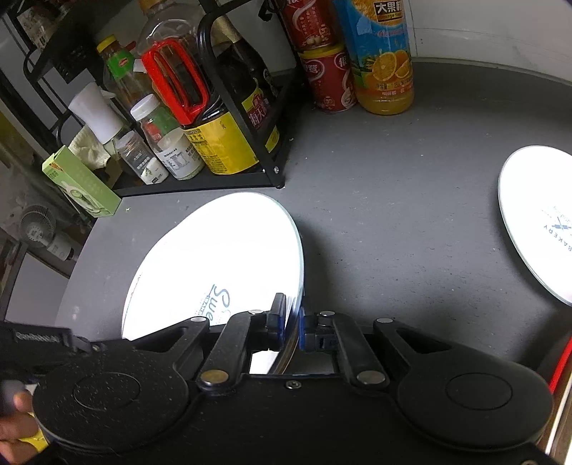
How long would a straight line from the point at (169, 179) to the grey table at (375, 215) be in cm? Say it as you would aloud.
Thirty centimetres.

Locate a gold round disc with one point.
No gold round disc in view.

